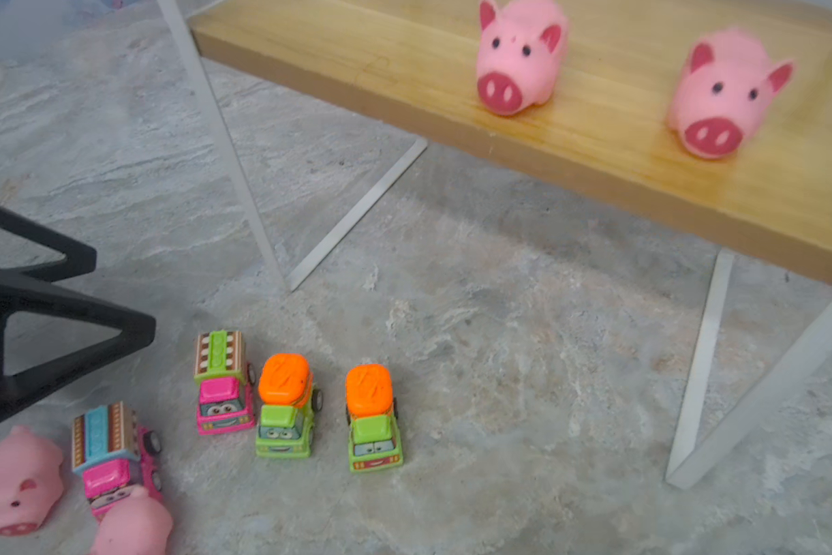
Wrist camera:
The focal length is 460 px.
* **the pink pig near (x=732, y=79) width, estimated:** 30mm
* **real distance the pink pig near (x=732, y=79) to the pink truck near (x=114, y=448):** 304mm
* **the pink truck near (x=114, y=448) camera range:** 231mm
